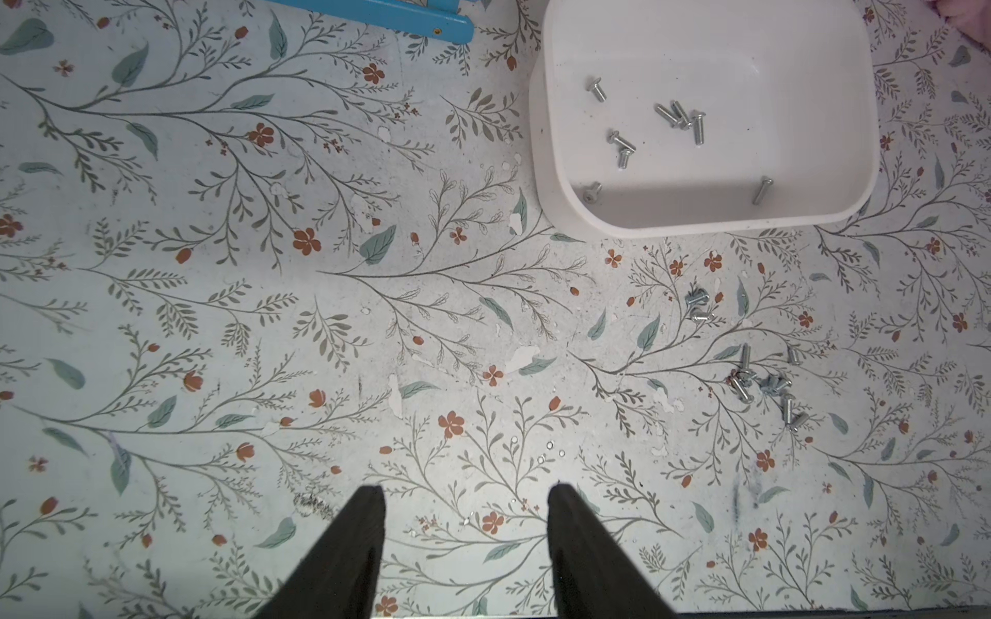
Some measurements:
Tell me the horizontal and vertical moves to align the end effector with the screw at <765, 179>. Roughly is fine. 25 cm right / 5 cm up
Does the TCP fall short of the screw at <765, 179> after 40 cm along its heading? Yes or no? No
